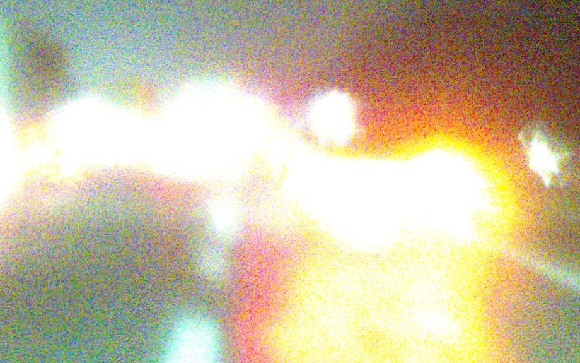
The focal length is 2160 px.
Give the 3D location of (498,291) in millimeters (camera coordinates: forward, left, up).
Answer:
(23962, -2323, -1212)

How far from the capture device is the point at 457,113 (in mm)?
23883

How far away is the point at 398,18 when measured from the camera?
23.9 m

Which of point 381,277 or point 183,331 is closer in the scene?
point 183,331

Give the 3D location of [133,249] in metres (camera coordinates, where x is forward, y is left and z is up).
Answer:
(23.98, 1.73, -0.75)

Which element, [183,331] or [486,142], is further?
[486,142]

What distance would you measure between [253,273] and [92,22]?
328 cm

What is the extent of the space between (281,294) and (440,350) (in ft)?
6.28

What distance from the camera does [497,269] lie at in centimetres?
2406

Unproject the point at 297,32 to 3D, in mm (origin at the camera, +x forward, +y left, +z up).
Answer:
(23890, -90, 1637)

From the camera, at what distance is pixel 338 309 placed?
2413 centimetres

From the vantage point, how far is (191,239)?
78.4 ft

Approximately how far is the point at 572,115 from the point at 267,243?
368 cm

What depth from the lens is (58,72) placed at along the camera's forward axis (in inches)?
942

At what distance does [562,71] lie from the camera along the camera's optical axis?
79.0 ft

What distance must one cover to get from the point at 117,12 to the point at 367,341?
4.56m

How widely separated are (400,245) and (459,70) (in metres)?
2.14

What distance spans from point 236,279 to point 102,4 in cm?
337

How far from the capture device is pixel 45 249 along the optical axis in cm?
2396

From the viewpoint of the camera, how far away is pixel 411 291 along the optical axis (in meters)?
24.1
